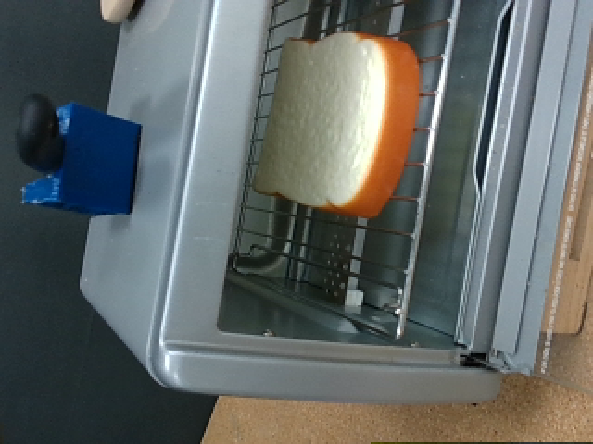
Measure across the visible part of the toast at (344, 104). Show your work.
Real size ≈ 9.7 cm
Edges: (322, 210), (359, 34)
Apparent size = √((359 - 322)² + (210 - 34)²) = 180 px
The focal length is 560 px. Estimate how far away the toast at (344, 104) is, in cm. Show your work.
Depth = focal length × real size / apparent size = 560 × 9.7 / 180 = 30.2 cm
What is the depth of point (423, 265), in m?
0.367
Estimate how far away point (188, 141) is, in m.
0.249
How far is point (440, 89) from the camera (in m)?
0.279
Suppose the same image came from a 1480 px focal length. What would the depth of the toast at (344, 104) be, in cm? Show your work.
Depth = focal length × real size / apparent size = 1480 × 9.7 / 180 = 79.8 cm
